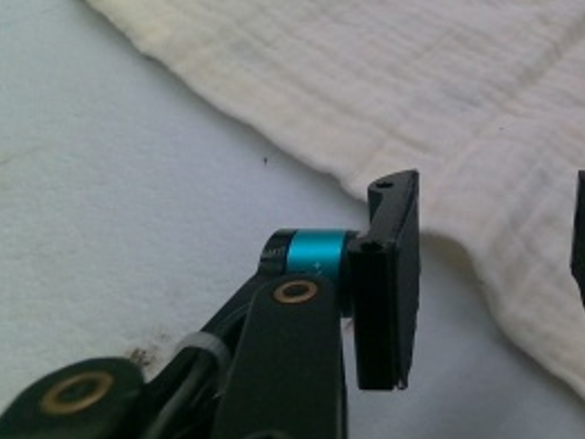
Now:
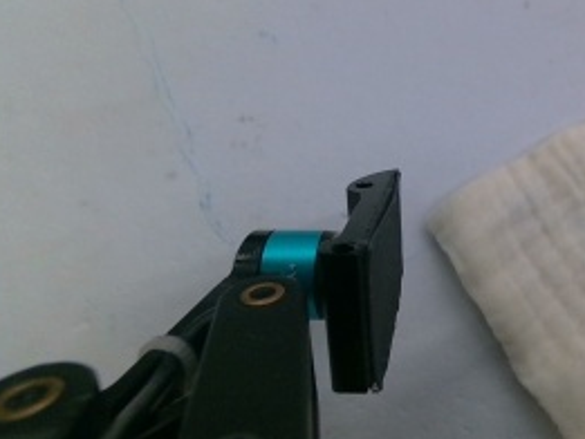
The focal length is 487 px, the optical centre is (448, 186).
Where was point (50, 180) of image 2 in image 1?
out of view
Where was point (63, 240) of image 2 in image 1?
out of view
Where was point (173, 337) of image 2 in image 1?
on the gripper
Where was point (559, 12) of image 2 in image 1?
out of view
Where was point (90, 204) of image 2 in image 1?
out of view
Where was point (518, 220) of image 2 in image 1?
out of view
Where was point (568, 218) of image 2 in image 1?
out of view
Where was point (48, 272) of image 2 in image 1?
out of view
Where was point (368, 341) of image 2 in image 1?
on the gripper
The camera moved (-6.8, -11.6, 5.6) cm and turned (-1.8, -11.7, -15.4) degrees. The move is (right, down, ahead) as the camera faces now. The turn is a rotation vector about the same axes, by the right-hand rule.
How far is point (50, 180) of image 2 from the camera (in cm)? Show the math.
Same point in image 1: out of view, so can't triangulate
Estimated depth ≈ 12.8 cm
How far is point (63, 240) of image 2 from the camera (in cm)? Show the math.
Same point in image 1: out of view, so can't triangulate
Estimated depth ≈ 12.1 cm
